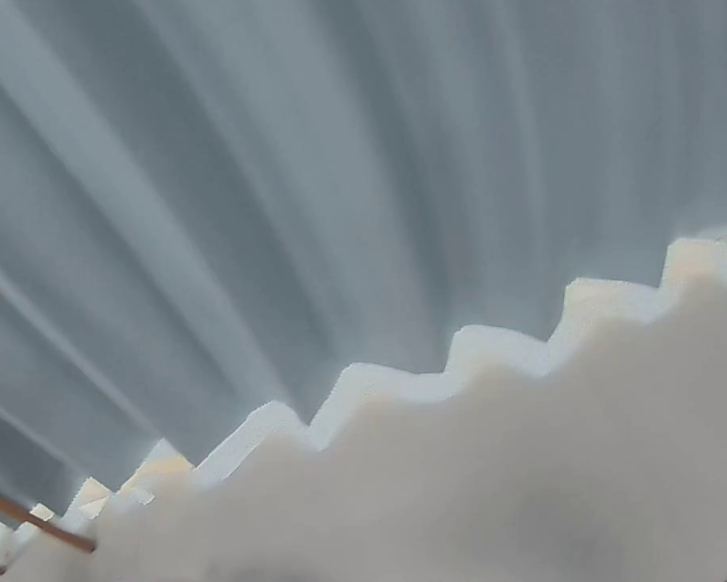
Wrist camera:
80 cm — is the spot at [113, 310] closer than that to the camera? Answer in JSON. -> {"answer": true}
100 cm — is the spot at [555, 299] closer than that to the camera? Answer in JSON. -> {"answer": true}
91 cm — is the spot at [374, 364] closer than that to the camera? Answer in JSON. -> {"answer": true}
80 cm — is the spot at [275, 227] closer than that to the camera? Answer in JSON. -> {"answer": true}
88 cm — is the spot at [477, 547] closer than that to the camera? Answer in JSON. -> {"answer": true}
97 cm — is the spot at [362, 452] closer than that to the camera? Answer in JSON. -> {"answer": true}
